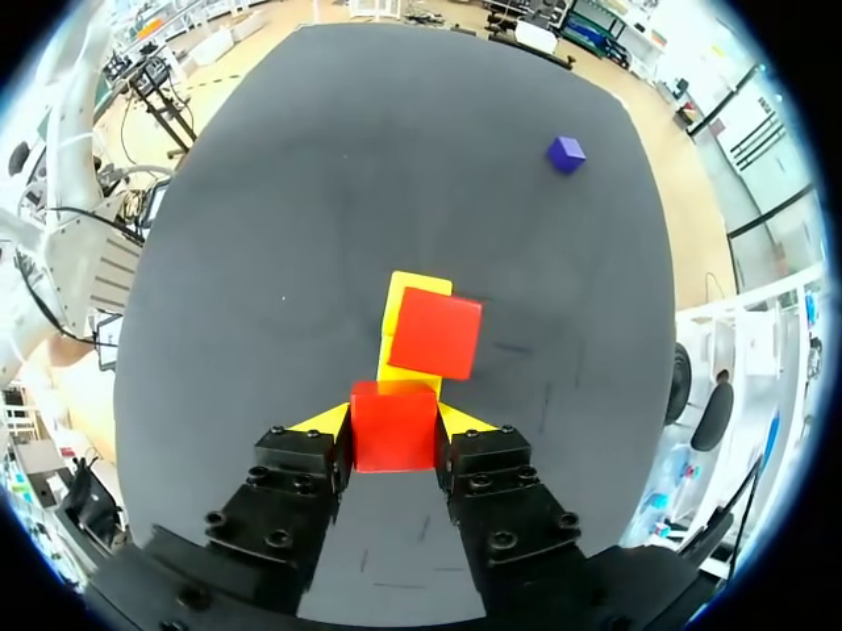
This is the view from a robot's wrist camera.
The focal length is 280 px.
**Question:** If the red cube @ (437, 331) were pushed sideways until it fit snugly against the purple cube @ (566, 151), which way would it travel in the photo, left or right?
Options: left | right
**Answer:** right

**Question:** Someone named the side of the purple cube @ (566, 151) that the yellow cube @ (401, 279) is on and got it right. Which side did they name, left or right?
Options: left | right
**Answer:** left

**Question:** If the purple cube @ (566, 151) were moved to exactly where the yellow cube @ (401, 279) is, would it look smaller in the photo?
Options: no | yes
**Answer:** no

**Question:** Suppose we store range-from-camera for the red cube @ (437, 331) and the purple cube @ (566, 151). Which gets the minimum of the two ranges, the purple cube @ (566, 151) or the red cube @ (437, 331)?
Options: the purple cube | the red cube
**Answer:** the red cube

